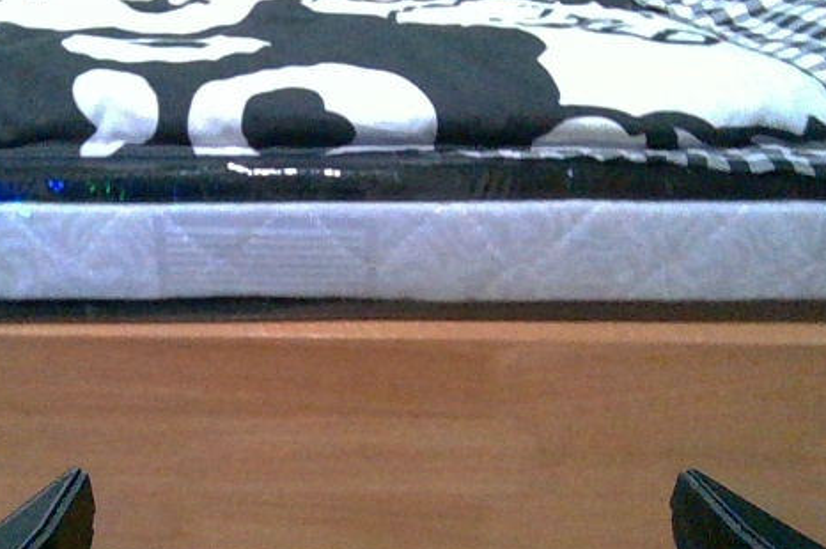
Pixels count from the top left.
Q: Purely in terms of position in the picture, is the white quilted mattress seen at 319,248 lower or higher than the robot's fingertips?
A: higher
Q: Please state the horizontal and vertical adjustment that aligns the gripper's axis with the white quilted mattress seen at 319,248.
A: 0.8 cm left and 6.9 cm down
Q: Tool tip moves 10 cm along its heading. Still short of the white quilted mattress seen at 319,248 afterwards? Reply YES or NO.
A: YES
